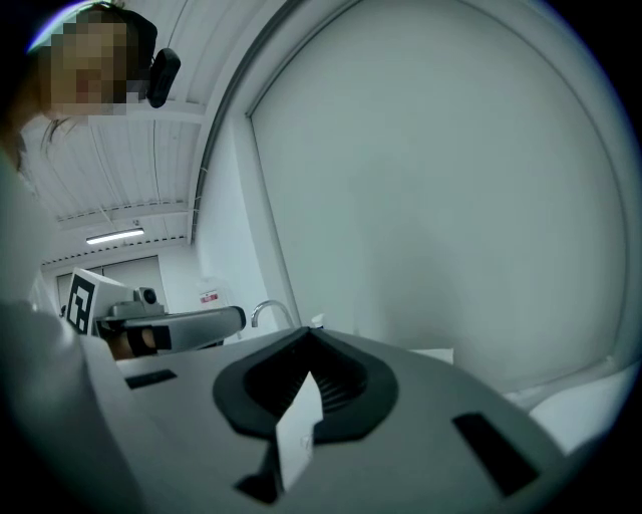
[request] What's the camera depth reading for the spot at pixel (459, 243), in cm? A rough figure will do. Format: JSON
[reply] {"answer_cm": 32}
[request] How far does the spot at pixel (228, 161) lie from the point of view of this shot, in cm? A rough figure will do. Format: JSON
[reply] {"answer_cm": 93}
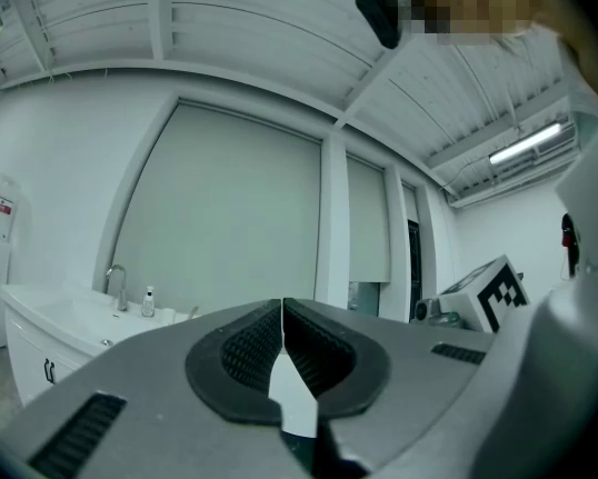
[request] What's the camera depth reading for the spot at pixel (219, 278), in cm? A rough figure will do. Format: JSON
[reply] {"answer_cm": 100}
[request] How far does the spot at pixel (157, 275) lie from the point of view of this shot, in cm? A rough figure will do. Format: JSON
[reply] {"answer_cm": 83}
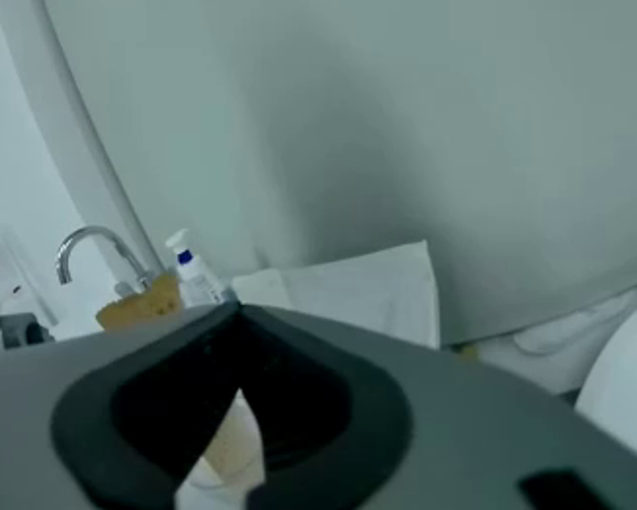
[request] What's the camera depth reading for the spot at pixel (2, 276), in cm? A rough figure will do. Format: JSON
[reply] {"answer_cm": 100}
[request] How far does the spot at pixel (139, 223) lie from the point of view of this shot, in cm? A rough figure will do. Format: JSON
[reply] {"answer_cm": 77}
